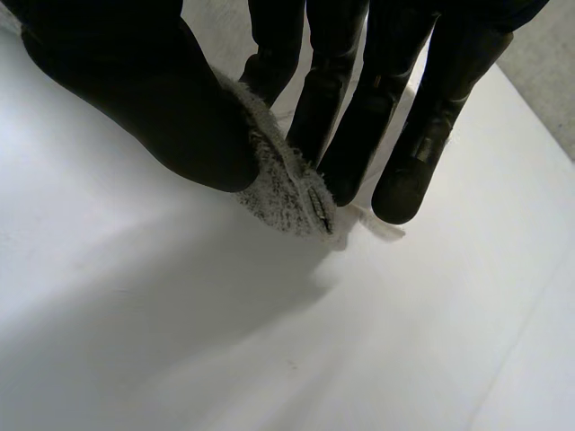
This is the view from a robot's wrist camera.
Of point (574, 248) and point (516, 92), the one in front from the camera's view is point (574, 248).
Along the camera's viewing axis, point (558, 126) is 24 inches out.
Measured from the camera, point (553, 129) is 24 inches away.
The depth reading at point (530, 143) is 22 inches.
